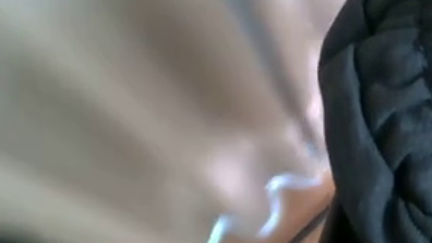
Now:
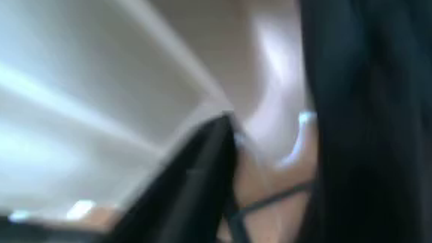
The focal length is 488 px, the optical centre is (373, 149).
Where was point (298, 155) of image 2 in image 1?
[279, 218]
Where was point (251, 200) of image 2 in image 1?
out of view
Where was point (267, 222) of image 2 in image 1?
out of view
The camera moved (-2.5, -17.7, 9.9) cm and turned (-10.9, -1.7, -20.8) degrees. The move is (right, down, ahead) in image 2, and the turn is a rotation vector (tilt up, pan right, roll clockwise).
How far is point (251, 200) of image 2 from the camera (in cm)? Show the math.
In image 1: out of view, so can't triangulate
Estimated depth ≈ 121.8 cm
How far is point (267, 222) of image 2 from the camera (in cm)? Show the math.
In image 1: out of view, so can't triangulate
Estimated depth ≈ 120.5 cm
